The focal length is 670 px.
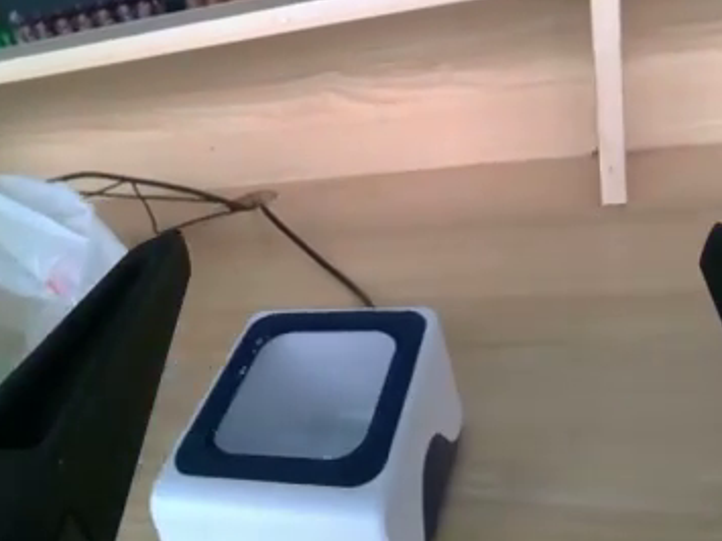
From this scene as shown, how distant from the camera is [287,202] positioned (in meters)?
0.642

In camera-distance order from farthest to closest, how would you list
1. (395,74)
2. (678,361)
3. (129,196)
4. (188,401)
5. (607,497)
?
(129,196) → (395,74) → (188,401) → (678,361) → (607,497)

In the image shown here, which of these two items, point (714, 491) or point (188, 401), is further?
point (188, 401)

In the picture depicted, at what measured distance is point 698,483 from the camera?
26.3 cm

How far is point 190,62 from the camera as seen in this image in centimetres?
65.5

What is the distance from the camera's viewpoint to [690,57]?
0.495m

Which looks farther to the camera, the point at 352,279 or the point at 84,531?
the point at 352,279

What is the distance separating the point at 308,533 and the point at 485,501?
9.0cm

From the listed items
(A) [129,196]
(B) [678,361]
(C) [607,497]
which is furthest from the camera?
(A) [129,196]

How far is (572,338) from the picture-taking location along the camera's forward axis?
36.3 centimetres

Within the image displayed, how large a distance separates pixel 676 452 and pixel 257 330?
0.642ft

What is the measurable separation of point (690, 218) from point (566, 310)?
0.423 feet

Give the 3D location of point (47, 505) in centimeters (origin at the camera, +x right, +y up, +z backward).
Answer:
(-3.5, -2.6, -7.5)

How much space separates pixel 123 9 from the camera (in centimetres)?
207.3

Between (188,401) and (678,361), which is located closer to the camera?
(678,361)

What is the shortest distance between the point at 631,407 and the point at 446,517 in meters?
0.105

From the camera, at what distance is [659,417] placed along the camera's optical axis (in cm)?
29.8

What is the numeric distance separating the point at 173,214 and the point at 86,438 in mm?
616

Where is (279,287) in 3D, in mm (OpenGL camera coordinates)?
(-59, -14, -495)

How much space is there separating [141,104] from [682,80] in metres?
0.514

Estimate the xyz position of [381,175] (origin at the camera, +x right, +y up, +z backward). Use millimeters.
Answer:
(21, 91, -643)

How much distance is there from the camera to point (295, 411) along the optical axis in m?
0.266

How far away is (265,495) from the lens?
0.235 meters
